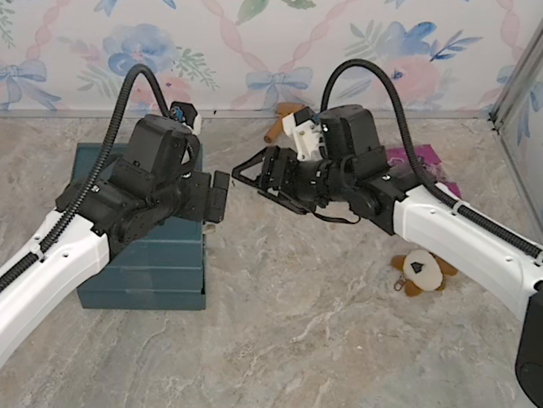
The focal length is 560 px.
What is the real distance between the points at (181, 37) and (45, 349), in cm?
63.9
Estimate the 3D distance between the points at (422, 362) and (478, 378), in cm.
8.6
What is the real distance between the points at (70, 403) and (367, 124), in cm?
60.3
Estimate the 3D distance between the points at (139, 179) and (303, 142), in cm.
31.6
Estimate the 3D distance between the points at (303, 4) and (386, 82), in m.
0.447
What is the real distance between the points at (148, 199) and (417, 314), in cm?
58.6
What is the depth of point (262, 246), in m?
1.029
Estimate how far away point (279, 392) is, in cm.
86.2
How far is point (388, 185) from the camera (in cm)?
64.7
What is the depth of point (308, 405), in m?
0.851
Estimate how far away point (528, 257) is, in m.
0.517
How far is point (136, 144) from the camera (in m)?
0.599
